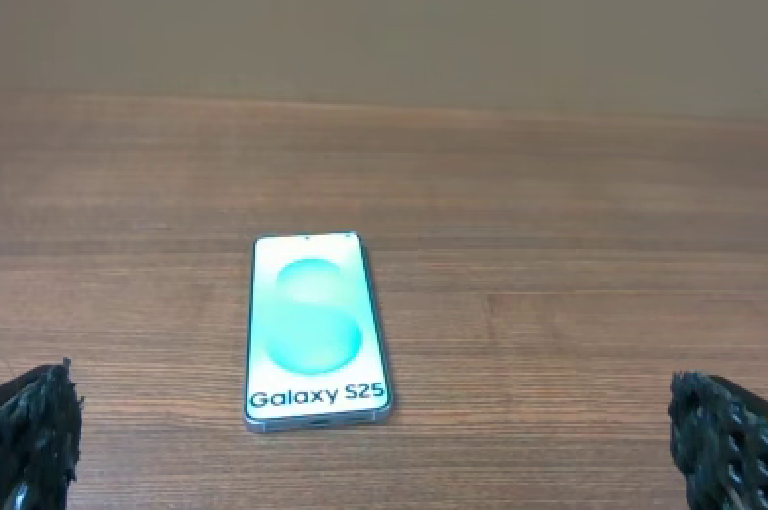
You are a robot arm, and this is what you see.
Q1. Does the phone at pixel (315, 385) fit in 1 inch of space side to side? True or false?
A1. False

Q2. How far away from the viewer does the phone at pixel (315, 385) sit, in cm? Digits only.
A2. 30.8

